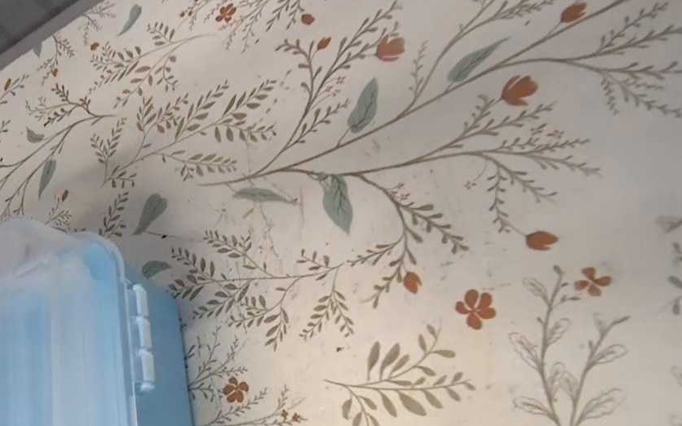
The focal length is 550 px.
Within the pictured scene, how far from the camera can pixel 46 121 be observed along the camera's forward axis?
0.43 m

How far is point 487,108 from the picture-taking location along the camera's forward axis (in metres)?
0.32

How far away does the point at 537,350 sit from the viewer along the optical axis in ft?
0.86

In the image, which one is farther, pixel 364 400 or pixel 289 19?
pixel 289 19

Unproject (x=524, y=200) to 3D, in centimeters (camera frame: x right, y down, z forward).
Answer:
(8.0, -0.3, 29.1)

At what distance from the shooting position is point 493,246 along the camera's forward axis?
287 millimetres

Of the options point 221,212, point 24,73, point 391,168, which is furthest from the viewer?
point 24,73

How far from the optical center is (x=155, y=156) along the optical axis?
37.5 centimetres

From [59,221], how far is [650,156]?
1.153ft

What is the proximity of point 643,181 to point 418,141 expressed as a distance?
9.7 centimetres

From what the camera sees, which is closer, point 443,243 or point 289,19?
point 443,243

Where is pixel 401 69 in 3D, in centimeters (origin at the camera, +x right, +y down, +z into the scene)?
(2.8, -7.2, 33.9)

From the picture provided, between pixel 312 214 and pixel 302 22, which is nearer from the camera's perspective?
pixel 312 214

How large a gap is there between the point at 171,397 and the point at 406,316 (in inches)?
5.05

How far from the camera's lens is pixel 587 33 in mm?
315

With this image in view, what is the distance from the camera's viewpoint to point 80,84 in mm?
428

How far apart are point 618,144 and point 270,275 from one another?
0.17 m

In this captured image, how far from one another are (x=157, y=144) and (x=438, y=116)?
18.5cm

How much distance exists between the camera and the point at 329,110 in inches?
13.53

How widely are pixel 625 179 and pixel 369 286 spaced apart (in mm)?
115

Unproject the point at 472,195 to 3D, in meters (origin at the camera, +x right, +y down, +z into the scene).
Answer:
(0.060, -0.006, 0.299)

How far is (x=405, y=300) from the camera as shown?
28.7cm

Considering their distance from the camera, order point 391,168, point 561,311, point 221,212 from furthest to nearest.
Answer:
point 221,212
point 391,168
point 561,311
